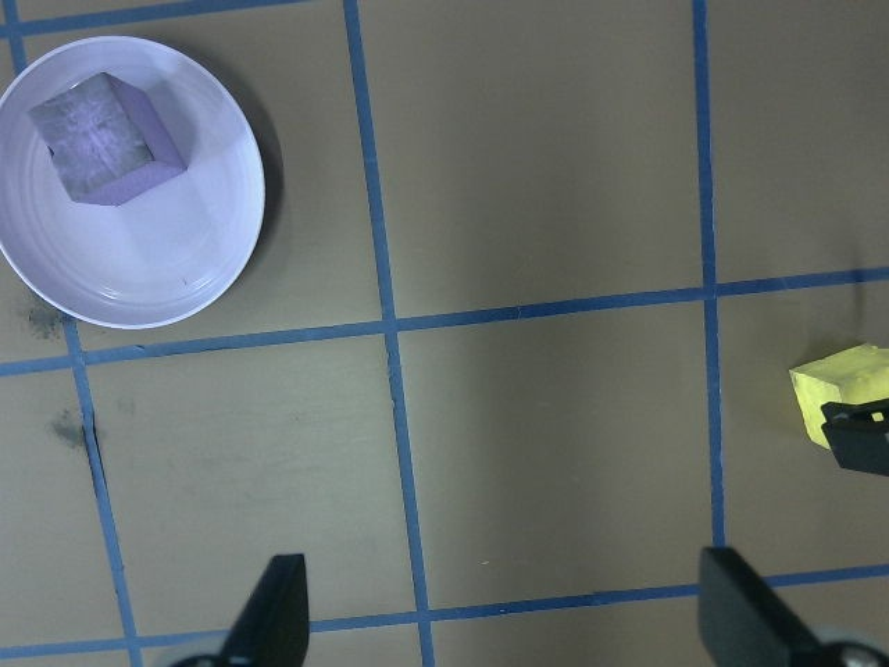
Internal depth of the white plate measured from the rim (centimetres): 2.0
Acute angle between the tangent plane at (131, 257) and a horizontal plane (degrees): 2
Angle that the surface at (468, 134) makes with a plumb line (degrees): 90
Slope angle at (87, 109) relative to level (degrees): 2
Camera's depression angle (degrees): 81
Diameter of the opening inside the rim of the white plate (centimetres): 19.3
